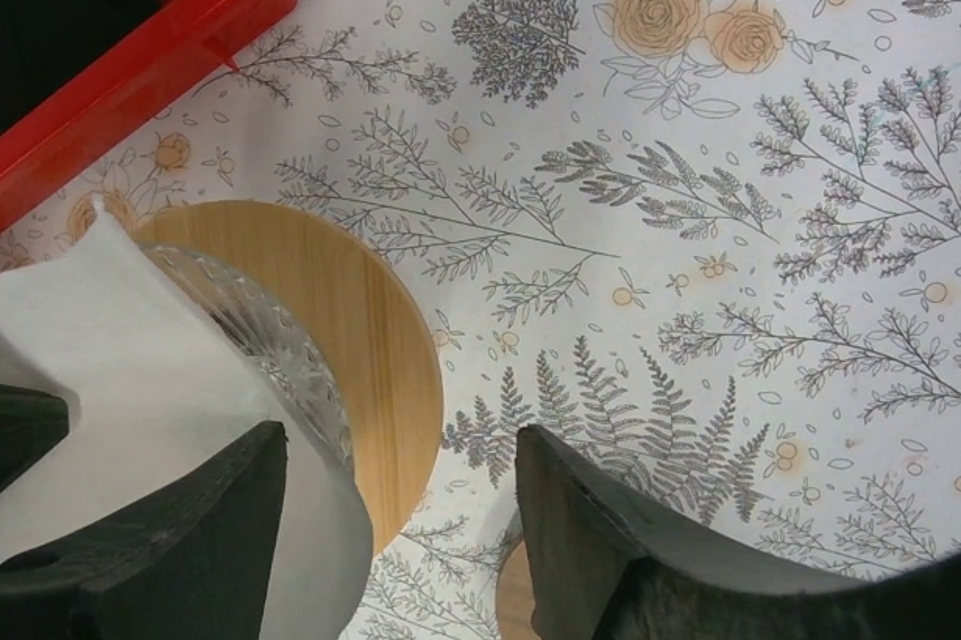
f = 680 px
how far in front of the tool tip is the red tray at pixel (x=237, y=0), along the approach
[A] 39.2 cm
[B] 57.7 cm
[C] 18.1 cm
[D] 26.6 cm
[C] 18.1 cm
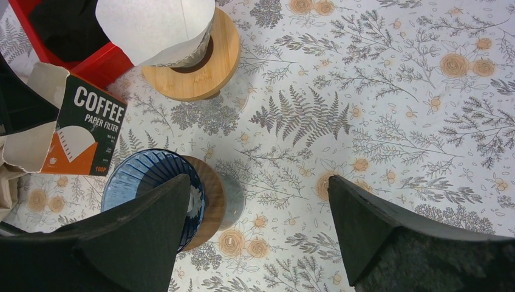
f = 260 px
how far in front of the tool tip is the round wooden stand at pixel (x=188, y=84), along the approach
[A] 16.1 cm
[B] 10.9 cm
[A] 16.1 cm
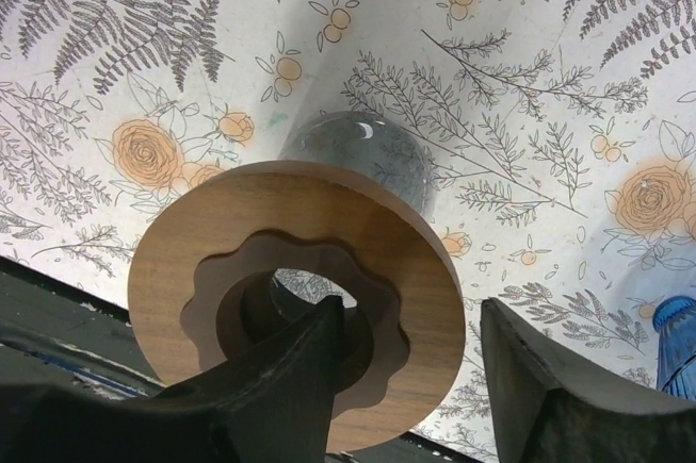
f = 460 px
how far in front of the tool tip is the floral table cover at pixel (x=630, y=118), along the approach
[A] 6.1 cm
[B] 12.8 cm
[B] 12.8 cm
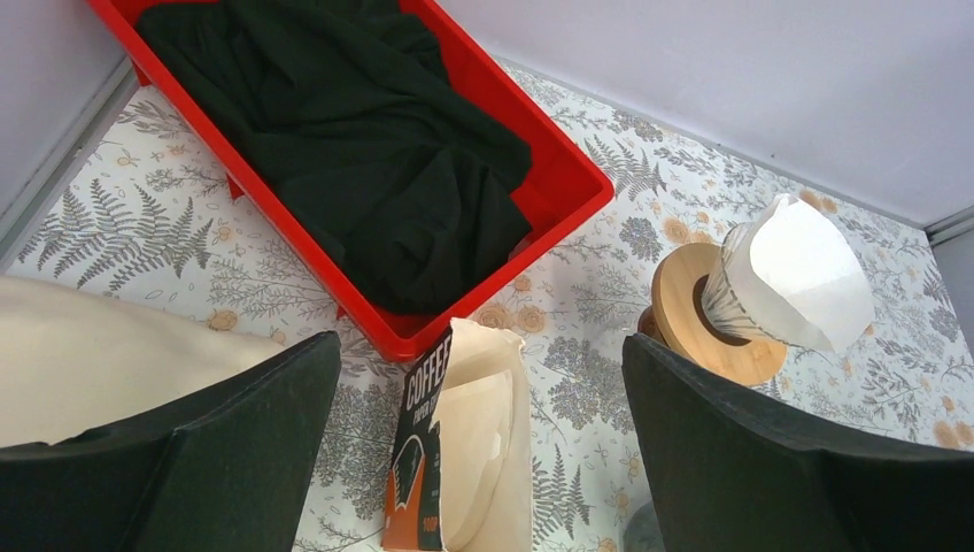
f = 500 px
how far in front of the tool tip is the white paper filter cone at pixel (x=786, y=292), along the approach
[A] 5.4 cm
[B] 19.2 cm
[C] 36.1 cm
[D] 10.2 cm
[D] 10.2 cm
